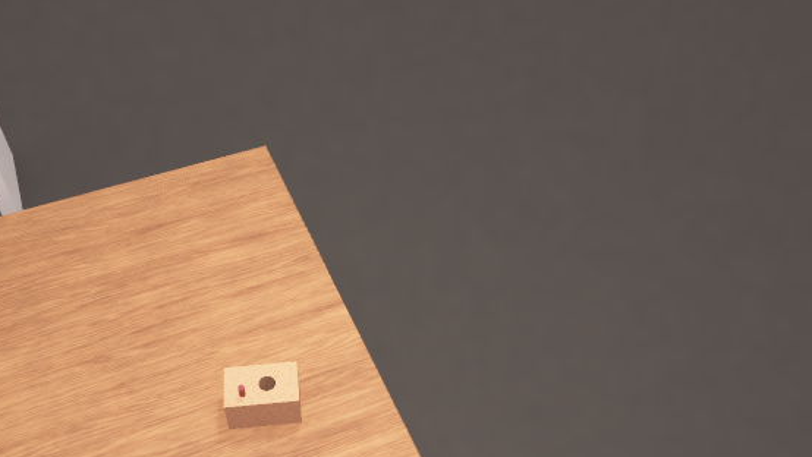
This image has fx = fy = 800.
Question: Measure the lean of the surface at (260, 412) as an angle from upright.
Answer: 1 degree

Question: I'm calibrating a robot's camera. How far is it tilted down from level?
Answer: 47 degrees

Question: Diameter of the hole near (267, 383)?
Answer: 1 in

